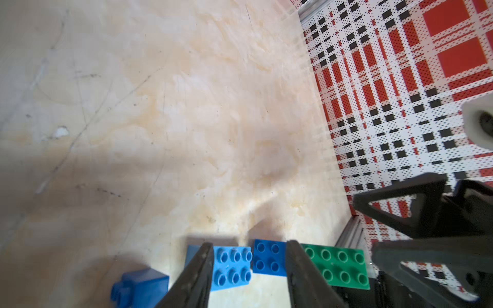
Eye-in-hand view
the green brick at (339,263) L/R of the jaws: right
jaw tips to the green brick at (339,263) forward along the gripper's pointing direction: 0.043 meters
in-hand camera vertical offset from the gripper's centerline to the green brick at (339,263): down by 0.080 meters
